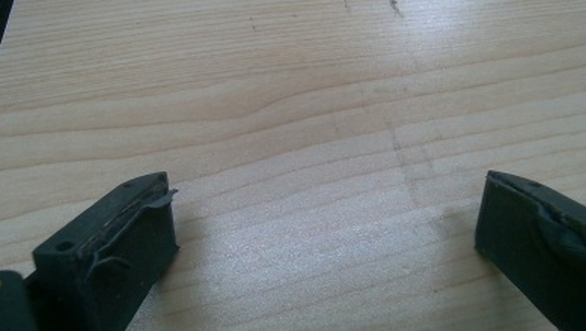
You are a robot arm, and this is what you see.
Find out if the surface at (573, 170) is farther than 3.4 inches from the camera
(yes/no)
Yes
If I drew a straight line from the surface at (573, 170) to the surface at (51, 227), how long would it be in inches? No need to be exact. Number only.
7
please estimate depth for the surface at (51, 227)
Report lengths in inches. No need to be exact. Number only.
4
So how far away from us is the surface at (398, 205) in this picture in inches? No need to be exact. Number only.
4
